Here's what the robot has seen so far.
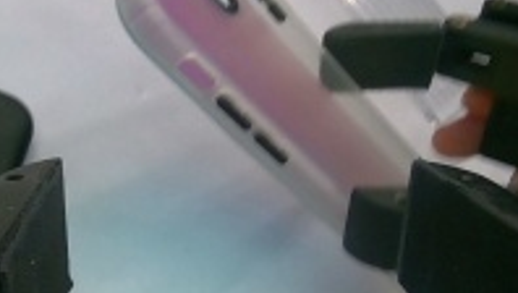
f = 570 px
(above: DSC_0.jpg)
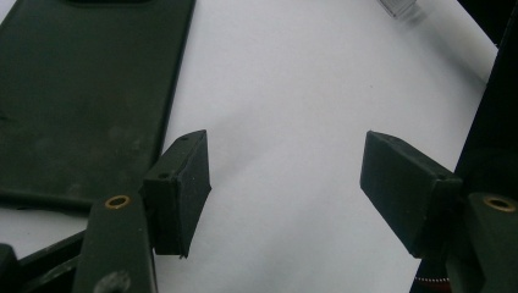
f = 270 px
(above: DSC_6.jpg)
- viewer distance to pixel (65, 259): 58 mm.
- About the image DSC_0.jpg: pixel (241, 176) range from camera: 259 mm.
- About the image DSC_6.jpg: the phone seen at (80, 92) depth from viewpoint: 120 mm.
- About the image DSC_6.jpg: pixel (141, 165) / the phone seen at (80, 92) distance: 44 mm.
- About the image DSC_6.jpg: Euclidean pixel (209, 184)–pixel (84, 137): 59 mm.
